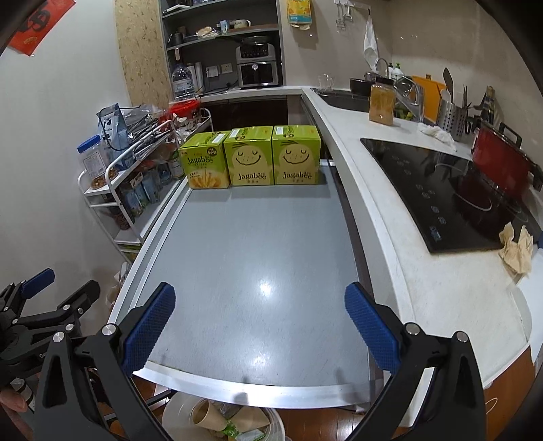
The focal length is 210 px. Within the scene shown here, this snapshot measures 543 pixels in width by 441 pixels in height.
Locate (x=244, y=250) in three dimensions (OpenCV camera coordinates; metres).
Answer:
(-0.028, 0.036, 0.348)

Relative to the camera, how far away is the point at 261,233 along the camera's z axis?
0.372 meters

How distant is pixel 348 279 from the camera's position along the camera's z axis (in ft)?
0.934

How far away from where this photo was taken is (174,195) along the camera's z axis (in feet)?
1.519

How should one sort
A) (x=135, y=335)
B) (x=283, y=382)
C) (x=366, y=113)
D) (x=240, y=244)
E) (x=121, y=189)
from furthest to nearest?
(x=121, y=189) > (x=366, y=113) > (x=240, y=244) > (x=283, y=382) > (x=135, y=335)

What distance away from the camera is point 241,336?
0.243 metres

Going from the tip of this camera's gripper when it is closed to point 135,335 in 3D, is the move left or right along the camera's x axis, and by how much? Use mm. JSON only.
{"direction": "left", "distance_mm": 52}

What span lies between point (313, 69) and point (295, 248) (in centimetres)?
124.1

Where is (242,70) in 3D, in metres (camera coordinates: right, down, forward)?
(-0.121, -0.996, 1.038)

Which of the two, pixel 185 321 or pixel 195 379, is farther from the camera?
pixel 185 321

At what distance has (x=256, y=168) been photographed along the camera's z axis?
1.478 feet

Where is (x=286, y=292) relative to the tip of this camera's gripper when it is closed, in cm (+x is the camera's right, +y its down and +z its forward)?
(3.4, 5.4, 15.5)

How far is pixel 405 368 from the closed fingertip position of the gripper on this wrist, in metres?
0.097

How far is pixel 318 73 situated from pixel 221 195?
44.52 inches

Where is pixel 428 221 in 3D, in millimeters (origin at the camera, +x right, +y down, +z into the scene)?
(194, -8, 186)

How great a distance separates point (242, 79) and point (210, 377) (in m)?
1.444

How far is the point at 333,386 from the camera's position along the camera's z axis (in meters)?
0.179

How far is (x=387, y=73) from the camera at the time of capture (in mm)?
814

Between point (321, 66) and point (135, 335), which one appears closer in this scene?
point (135, 335)

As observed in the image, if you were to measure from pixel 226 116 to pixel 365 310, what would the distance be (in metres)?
1.525

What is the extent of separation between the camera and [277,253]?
1.103 ft

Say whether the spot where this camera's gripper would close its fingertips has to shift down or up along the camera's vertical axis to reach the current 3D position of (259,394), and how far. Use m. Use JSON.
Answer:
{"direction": "down", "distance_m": 0.151}

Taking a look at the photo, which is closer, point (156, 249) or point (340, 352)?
point (340, 352)

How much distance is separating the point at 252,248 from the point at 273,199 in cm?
14.0

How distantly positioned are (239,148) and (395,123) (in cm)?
49.3

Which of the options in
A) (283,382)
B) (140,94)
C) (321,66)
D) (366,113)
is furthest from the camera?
(321,66)

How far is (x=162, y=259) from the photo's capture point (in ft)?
1.147
